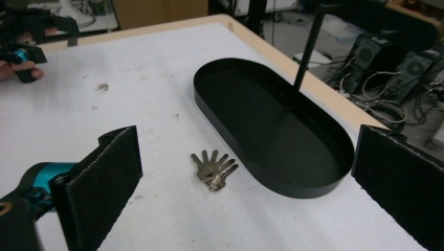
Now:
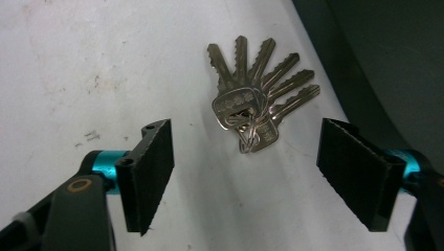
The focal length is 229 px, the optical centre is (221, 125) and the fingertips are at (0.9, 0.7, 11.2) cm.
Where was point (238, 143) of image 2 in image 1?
[209, 189]
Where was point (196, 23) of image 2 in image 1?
[184, 147]
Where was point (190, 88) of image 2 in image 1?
[184, 171]
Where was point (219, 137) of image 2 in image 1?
[199, 188]
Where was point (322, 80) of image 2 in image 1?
[239, 163]
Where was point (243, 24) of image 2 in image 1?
[204, 146]
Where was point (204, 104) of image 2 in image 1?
[191, 177]
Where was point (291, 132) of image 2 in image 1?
[230, 182]
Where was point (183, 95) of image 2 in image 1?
[182, 174]
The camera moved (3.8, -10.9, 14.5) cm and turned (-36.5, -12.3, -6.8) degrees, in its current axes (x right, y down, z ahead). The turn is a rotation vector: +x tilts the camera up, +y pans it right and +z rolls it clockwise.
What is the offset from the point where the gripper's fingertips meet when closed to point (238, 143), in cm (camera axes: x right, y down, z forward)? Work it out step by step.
Match in image 1: (209, 189)
Lens distortion: small
Corrected for the turn = (209, 189) rotated by (36.5, 12.3, 6.8) degrees = (262, 38)
Disparity in y = 38 - 143 = -105 px
Pixels from centre = 38 - 125 = -87 px
Depth = (focal length * move down - pixels from centre * move ahead) / disparity = (229 * (-10.9) - (-87) * 14.5) / (-105) = (-2496.1 - (-1261.5)) / (-105) = -1234.6 / (-105) = 11.8 cm
Right of the camera = (x - centre x) * depth / focal length = (238 - 221) * 11.8 / 229 = 0.9 cm
Down from the camera = (y - centre y) * depth / focal length = (143 - 125) * 11.8 / 229 = 0.9 cm
From the fingertips = (right, down, depth) - fingertips = (0.9, 0.9, 11.8) - (0.9, 0.7, 11.2) = (0.0, 0.2, 0.6) cm
Would closing now pinch that exact spot? yes
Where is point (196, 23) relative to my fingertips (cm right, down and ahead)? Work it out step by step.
Match in image 1: (184, 147)
Lens distortion: small
Corrected for the turn = (184, 147) rotated by (36.5, 12.3, 6.8) degrees = (240, -15)
Disparity in x = 240 - 196 = 44 px
Pixels from centre = 240 - 221 = 19 px
Depth = (focal length * move right - pixels from centre * move ahead) / disparity = (229 * 3.8 - 19 * 14.5) / 44 = (870.2 - 275.5) / 44 = 594.7 / 44 = 13.5 cm
Right of the camera = (x - centre x) * depth / focal length = (196 - 221) * 13.5 / 229 = -1.5 cm
Down from the camera = (y - centre y) * depth / focal length = (23 - 125) * 13.5 / 229 = -6.0 cm
From the fingertips = (right, down, depth) - fingertips = (-1.5, -6.0, 13.5) - (0.9, 0.7, 11.2) = (-2.4, -6.7, 2.3) cm
Would closing now pinch that exact spot? no
